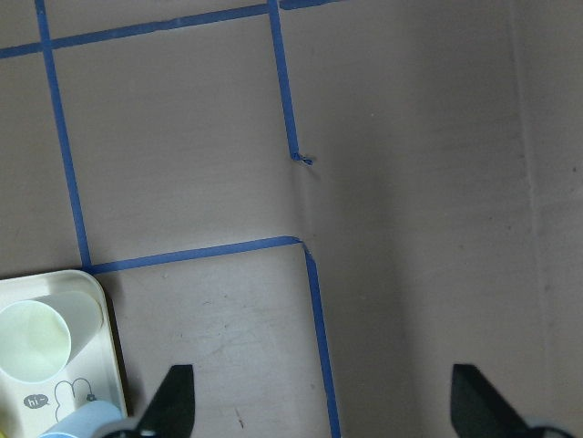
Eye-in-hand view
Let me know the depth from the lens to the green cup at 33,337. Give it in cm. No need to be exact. 45 centimeters
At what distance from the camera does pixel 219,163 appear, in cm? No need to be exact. 45 centimeters
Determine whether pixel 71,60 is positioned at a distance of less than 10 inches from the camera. No
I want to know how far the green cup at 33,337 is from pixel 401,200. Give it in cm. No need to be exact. 41 centimeters
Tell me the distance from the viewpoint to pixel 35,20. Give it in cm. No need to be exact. 44 centimeters
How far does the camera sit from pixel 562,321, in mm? 453 millimeters
